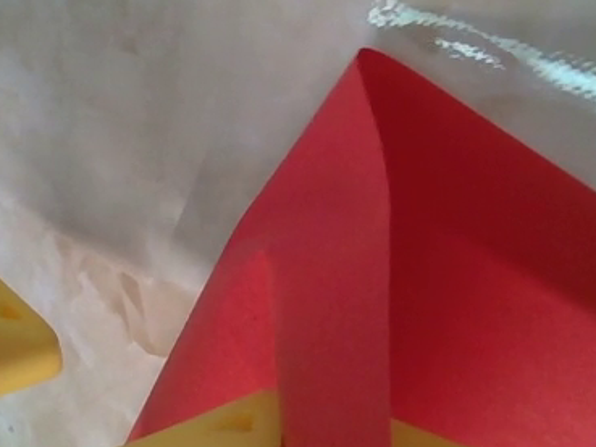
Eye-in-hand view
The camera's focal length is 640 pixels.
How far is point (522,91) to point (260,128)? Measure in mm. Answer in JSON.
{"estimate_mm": 59}
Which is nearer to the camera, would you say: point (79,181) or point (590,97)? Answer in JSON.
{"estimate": "point (590,97)"}
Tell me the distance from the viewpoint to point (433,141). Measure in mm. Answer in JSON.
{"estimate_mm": 113}
